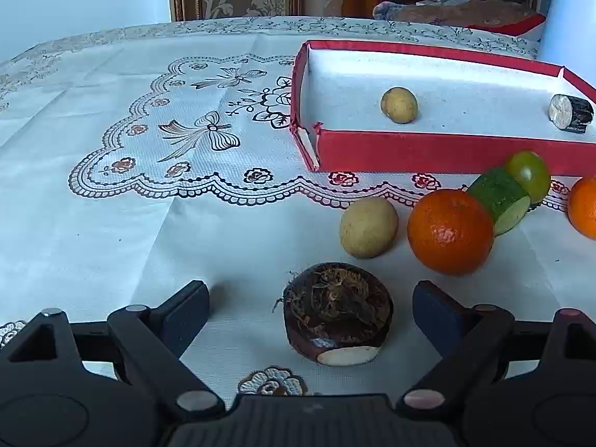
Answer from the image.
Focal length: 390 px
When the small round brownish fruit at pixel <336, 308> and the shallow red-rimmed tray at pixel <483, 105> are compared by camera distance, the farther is the shallow red-rimmed tray.
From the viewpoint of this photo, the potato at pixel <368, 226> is 18 cm away.
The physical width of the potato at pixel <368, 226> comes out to 3 cm.
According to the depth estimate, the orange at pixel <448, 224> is 17 cm from the camera.
